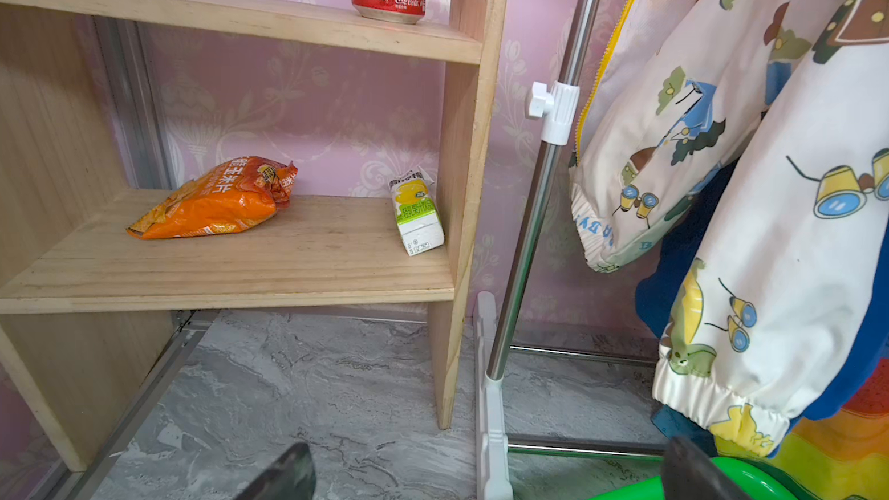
To bring the orange snack bag at (241,192) to the horizontal middle of the image, push it to the right.
compared to the orange snack bag at (241,192), the small carton at (416,213) is more to the right in this shot.
